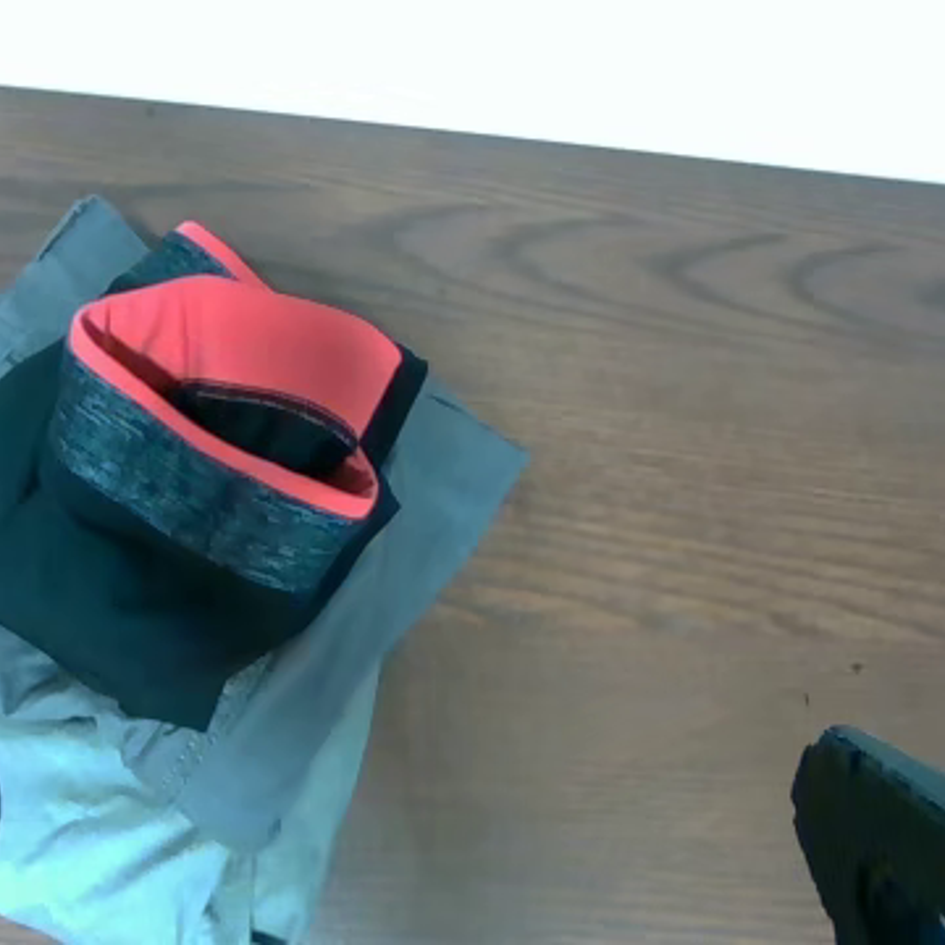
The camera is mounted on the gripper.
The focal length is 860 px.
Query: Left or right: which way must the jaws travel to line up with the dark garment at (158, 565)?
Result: Left.
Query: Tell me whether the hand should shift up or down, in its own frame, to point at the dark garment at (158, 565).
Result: Down.
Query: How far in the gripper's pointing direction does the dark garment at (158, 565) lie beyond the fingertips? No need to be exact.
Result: 0.21 meters.
